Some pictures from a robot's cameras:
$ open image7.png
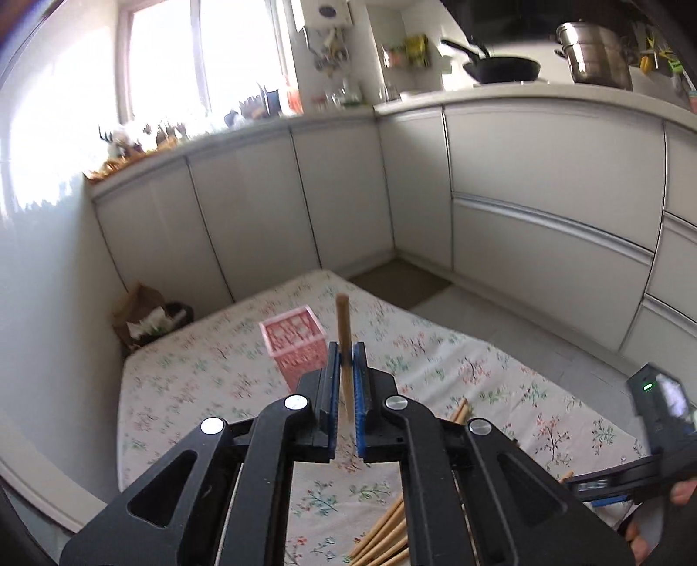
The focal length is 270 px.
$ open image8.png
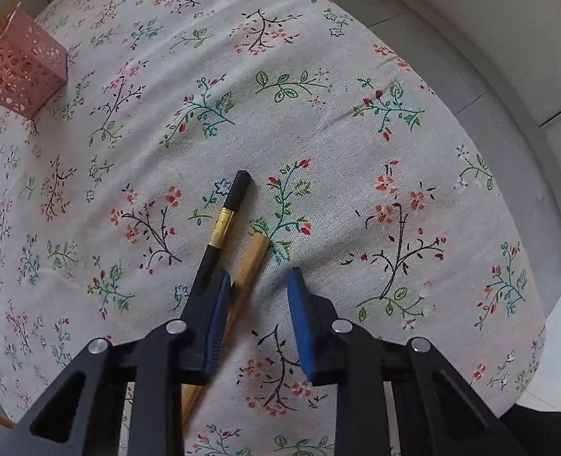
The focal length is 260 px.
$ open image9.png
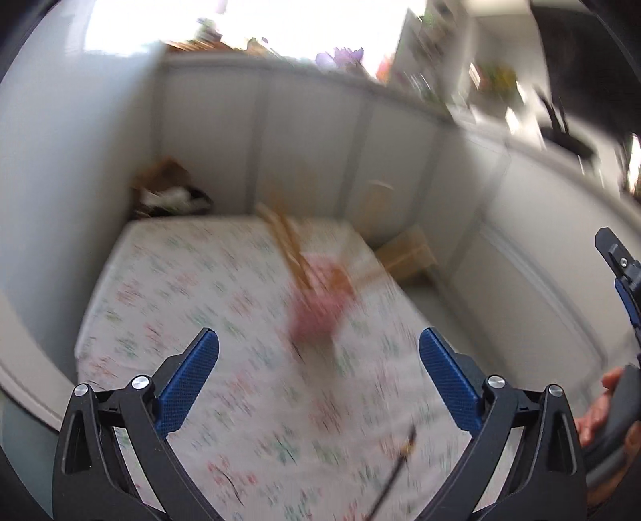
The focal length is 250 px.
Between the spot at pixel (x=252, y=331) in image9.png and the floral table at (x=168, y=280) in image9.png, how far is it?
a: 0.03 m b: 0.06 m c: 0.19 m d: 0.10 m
c
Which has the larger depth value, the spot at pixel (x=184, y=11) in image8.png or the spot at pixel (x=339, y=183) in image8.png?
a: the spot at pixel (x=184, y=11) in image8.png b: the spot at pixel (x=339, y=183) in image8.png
a
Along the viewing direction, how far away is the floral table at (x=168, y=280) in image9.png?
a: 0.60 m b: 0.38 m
b
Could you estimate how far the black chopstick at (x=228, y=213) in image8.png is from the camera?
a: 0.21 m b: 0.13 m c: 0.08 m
b
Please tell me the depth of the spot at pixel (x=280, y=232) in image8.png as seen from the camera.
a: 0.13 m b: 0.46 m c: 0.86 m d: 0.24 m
a
